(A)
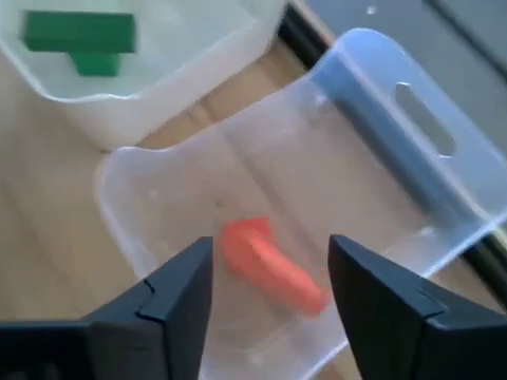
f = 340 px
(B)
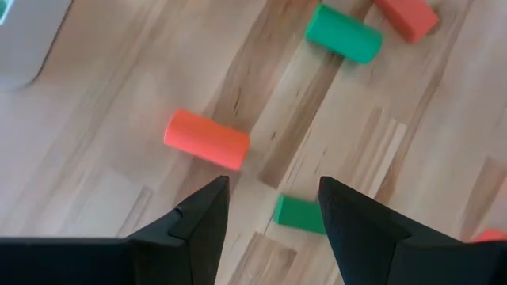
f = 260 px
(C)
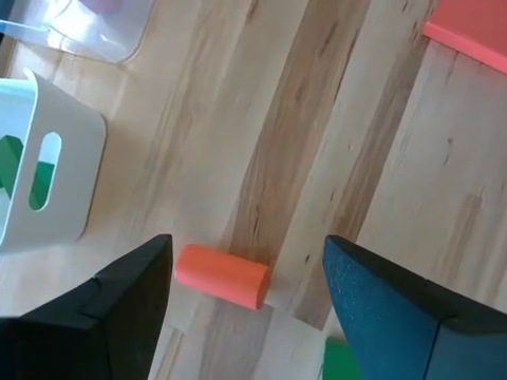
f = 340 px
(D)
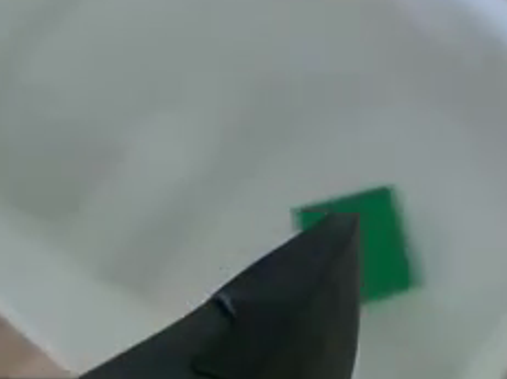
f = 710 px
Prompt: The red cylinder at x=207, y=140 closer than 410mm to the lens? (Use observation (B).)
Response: yep

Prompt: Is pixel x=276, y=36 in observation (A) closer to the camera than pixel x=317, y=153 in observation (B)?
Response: nope

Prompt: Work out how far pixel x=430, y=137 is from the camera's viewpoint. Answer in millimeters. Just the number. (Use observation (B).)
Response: 253

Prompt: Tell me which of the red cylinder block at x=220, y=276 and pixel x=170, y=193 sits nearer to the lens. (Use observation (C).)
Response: red cylinder block at x=220, y=276

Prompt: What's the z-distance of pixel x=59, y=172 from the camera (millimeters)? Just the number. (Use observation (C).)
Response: 248

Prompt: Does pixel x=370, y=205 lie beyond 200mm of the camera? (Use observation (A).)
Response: yep

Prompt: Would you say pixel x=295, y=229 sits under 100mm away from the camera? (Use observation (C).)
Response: nope

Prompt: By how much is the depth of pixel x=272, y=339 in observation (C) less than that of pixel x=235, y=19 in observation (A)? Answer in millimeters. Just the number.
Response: 78

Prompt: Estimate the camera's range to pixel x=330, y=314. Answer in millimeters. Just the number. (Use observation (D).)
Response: 82

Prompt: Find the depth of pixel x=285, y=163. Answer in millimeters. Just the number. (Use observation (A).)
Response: 273

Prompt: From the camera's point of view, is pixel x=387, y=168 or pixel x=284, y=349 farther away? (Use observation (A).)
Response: pixel x=387, y=168

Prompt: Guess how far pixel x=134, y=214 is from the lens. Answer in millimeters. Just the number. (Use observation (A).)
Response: 245

